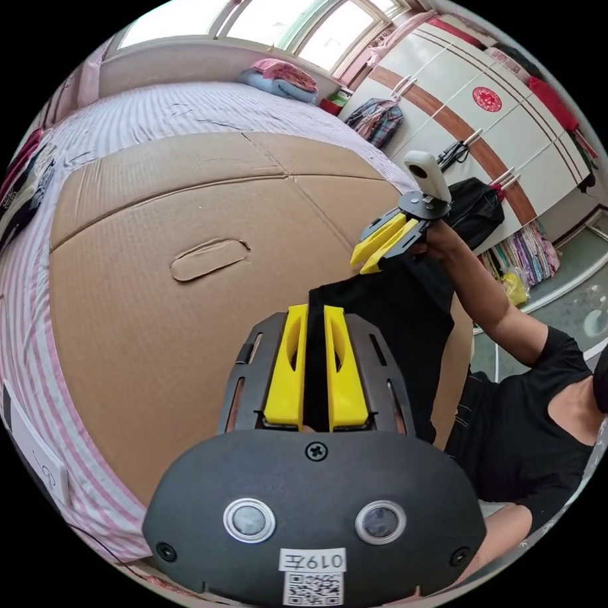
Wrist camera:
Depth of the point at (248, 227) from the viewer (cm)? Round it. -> About 39cm
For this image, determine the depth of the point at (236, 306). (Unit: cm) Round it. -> About 31cm
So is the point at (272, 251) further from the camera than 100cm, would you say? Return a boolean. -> False
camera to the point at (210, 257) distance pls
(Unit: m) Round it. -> About 0.33m
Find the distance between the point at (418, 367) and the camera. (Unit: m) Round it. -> About 0.44m
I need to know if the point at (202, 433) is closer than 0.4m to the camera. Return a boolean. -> True
